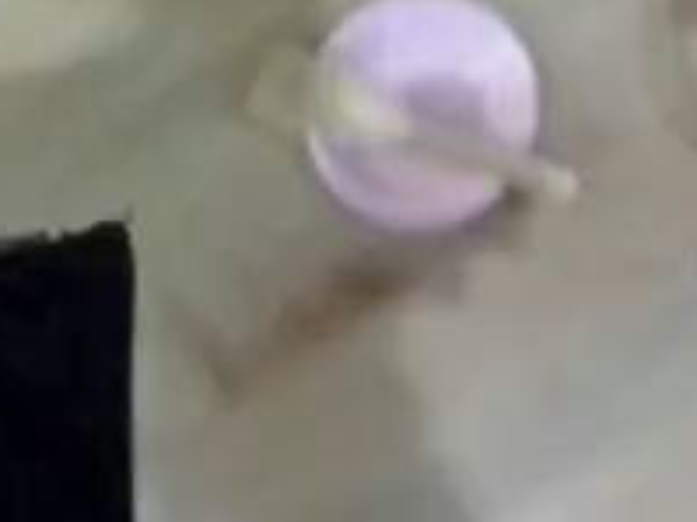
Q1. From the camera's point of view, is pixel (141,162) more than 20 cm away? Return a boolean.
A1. true

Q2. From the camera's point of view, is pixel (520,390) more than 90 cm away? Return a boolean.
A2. false

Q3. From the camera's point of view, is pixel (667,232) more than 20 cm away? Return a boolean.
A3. true

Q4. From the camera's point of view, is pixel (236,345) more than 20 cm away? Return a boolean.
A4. true

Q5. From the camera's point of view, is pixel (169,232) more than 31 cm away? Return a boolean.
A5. true

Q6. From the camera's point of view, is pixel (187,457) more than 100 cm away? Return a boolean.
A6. false

